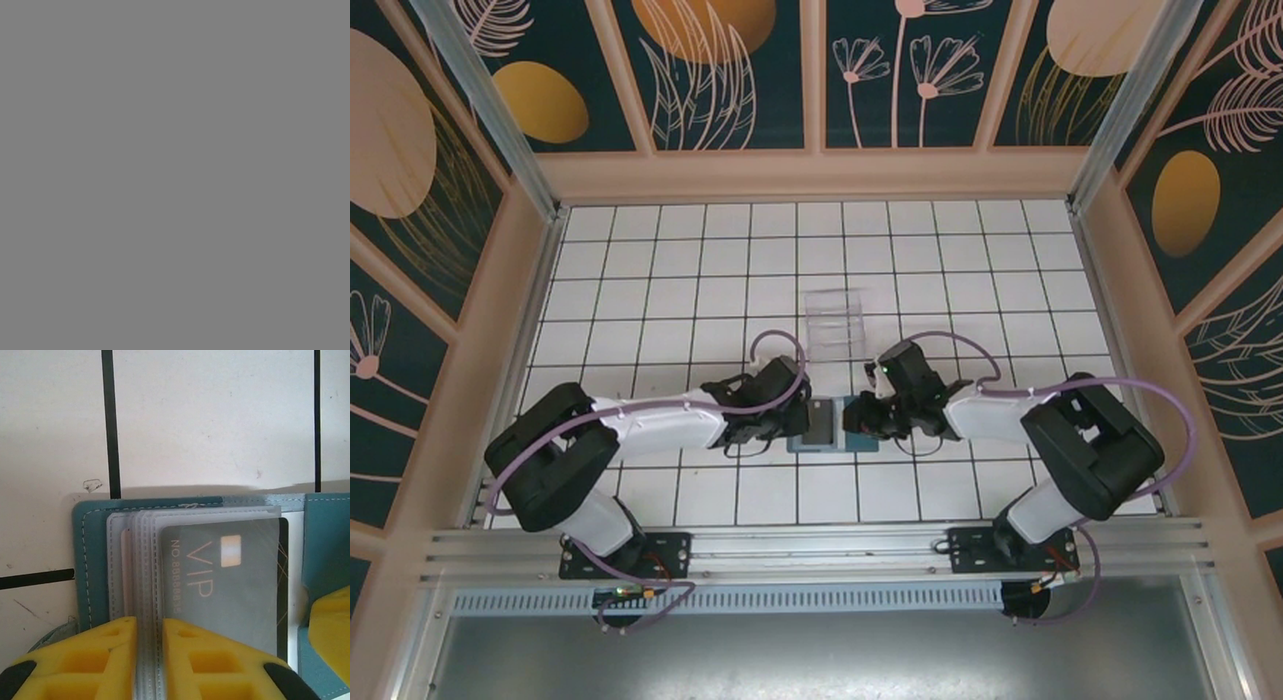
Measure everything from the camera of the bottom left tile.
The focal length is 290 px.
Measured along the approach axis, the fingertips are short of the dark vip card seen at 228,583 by 1.4 cm.
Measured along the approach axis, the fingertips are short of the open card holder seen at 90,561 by 1.4 cm.
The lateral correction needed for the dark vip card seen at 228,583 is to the right.
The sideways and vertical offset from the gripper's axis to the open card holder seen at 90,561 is 2.0 cm to the left and 1.8 cm up.
